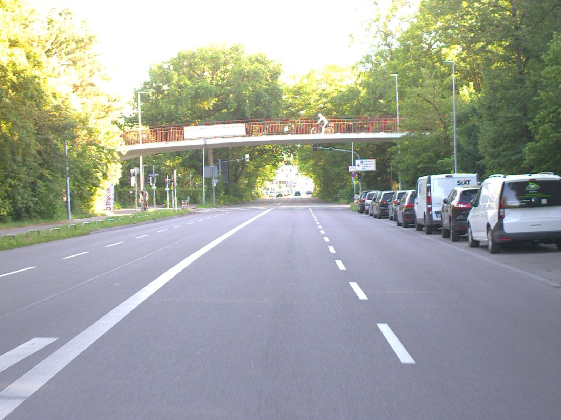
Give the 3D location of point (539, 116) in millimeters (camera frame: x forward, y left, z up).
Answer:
(49315, -10612, 3820)

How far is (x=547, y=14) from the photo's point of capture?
50.9m

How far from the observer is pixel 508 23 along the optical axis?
50083mm

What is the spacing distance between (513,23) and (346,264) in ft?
96.2

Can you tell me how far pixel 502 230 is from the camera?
28049 millimetres

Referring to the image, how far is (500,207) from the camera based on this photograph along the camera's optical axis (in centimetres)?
2799

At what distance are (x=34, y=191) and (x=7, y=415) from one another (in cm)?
4732

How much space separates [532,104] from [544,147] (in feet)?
10.4

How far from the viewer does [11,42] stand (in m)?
48.8

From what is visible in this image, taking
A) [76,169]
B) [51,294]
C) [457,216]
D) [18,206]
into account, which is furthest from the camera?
[76,169]

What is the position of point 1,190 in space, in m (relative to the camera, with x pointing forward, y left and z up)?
(51.25, 11.95, 0.82)

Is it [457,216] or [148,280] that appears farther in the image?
[457,216]

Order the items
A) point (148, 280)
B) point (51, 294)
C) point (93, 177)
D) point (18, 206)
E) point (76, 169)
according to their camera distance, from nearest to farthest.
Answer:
point (51, 294), point (148, 280), point (18, 206), point (76, 169), point (93, 177)

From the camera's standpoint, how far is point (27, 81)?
4796cm

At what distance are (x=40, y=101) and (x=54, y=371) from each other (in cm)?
3889

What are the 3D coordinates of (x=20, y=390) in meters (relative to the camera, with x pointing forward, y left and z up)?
(9.03, 1.96, -1.36)

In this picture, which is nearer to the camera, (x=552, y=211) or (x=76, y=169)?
(x=552, y=211)

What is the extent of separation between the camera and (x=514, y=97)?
49504 millimetres

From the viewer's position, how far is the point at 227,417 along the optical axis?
314 inches

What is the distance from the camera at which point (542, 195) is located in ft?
89.1

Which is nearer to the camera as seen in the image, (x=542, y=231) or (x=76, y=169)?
(x=542, y=231)

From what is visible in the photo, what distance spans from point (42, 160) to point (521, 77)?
22.0 metres

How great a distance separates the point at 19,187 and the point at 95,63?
2685 centimetres
